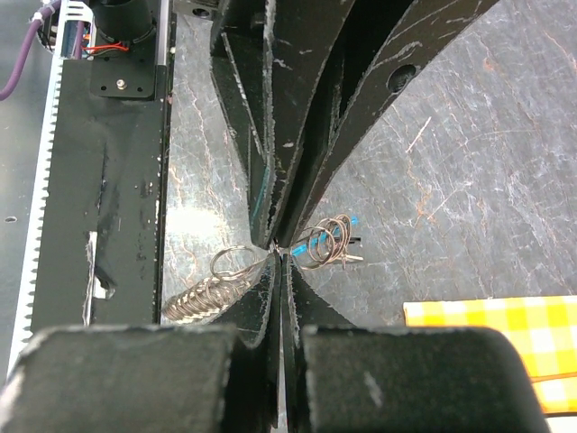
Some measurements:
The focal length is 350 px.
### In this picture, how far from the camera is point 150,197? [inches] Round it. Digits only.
15

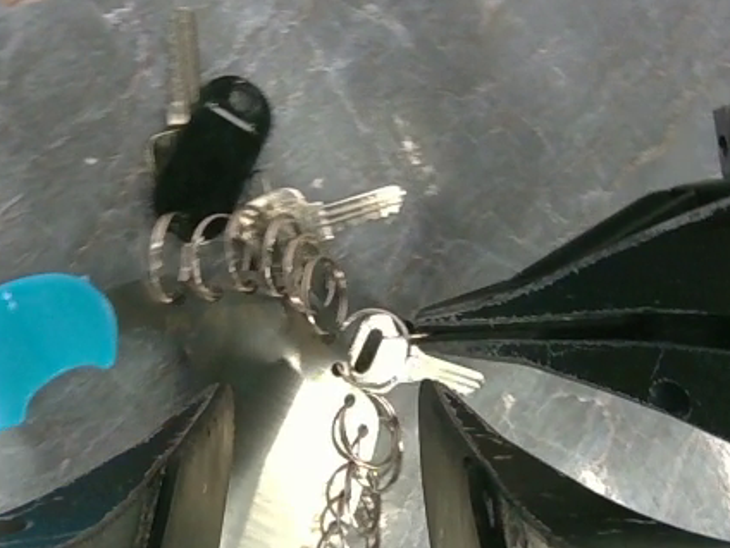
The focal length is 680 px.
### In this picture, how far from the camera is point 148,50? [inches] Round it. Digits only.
7

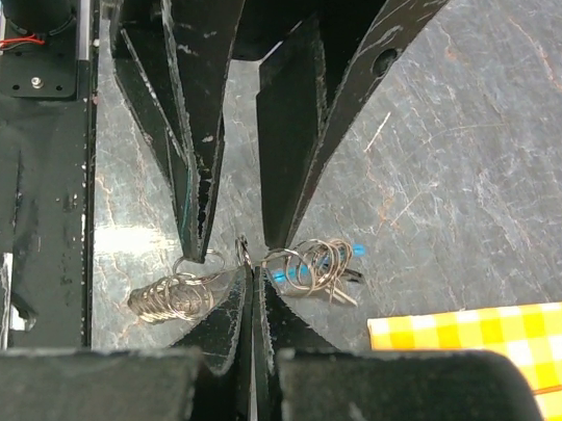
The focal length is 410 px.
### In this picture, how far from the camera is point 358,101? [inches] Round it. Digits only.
5

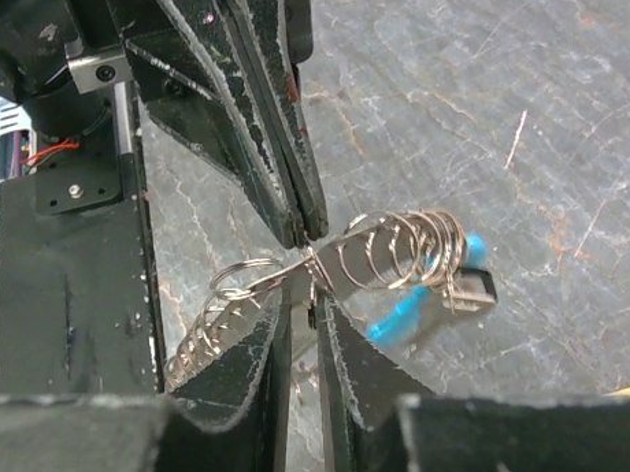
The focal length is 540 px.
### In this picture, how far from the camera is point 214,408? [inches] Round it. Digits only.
3

